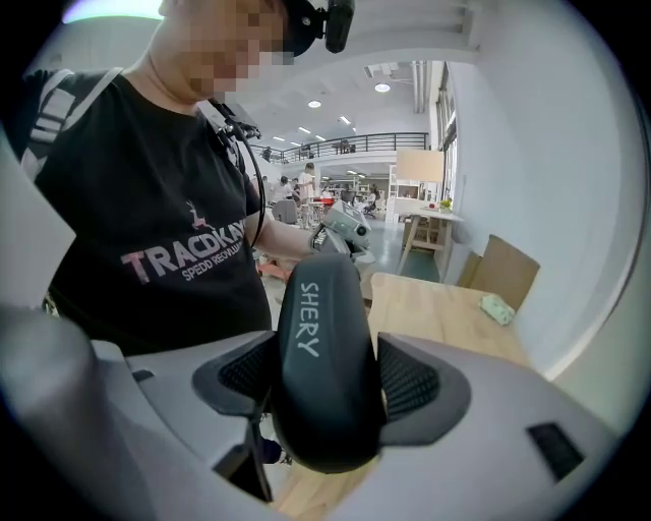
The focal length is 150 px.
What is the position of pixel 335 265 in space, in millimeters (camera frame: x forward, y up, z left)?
(124, -4, -7)

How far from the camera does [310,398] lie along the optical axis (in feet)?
0.24

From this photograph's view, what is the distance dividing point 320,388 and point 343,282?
7.4cm

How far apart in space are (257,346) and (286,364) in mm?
22

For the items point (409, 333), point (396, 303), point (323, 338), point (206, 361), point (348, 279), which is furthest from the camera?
point (396, 303)

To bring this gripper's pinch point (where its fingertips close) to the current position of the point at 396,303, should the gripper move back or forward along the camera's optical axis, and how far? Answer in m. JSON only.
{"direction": "forward", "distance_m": 0.406}

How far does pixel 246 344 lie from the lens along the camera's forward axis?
81mm

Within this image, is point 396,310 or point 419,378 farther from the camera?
point 396,310

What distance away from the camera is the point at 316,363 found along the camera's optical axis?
0.280ft

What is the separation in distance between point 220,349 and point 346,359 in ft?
0.25

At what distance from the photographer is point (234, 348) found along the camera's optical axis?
7.3 cm

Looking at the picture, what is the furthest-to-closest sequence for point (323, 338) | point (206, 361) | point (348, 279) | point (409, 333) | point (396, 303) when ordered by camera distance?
point (396, 303) > point (409, 333) > point (348, 279) > point (323, 338) > point (206, 361)

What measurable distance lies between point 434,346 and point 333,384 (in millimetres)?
65

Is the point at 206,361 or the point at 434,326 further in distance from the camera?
the point at 434,326

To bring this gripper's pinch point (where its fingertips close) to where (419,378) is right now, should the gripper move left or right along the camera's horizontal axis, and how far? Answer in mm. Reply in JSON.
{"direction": "right", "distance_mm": 55}

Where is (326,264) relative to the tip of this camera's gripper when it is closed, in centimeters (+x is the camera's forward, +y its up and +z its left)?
(1.7, 5.0, -0.7)

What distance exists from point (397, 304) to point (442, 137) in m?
3.23

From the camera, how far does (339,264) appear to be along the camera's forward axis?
0.13 meters

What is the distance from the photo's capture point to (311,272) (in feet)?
0.39

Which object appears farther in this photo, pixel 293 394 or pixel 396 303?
pixel 396 303

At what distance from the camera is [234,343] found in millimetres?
80

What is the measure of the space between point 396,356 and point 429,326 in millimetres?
480

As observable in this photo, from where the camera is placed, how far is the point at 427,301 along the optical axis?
50.6cm

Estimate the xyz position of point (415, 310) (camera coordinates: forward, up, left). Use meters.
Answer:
(0.481, -0.180, -0.313)

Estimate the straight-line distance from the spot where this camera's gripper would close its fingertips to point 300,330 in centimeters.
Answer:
1.5

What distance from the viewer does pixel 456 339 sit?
37.0cm

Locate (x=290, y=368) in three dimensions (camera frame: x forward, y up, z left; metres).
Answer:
(0.085, -0.070, 0.023)
